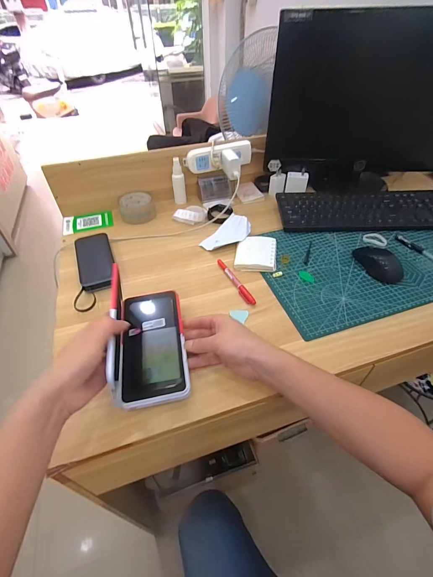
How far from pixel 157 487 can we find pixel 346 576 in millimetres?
601

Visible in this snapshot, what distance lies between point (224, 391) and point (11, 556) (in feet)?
0.88

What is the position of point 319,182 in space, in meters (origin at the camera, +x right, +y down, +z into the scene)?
(0.301, -0.311, 0.846)

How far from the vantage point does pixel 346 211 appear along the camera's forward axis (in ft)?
2.29

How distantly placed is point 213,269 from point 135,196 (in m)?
0.32

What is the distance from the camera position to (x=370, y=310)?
0.52 metres

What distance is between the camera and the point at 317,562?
86.0 cm

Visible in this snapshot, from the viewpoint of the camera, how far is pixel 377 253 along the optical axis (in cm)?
57.2

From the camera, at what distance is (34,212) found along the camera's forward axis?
7.274 feet

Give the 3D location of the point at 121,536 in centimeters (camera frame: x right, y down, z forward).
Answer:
(-28.7, 75.1, 87.4)

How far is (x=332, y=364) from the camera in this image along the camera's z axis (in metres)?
0.44

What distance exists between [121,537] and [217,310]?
2.756 feet

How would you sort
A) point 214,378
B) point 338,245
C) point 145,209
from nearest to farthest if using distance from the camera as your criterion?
point 214,378, point 338,245, point 145,209

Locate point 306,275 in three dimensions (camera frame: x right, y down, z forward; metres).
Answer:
(0.180, -0.026, 0.577)

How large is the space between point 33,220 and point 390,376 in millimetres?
2397

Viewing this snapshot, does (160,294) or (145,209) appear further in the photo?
(145,209)

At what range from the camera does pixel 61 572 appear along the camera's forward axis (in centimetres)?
83.5

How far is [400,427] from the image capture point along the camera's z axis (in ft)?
1.04

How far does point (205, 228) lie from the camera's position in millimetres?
695

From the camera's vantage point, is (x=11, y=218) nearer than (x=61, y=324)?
No

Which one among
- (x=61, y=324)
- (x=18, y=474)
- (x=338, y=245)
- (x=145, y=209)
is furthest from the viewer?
(x=145, y=209)

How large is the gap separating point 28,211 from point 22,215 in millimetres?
75

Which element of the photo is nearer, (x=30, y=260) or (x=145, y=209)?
(x=145, y=209)
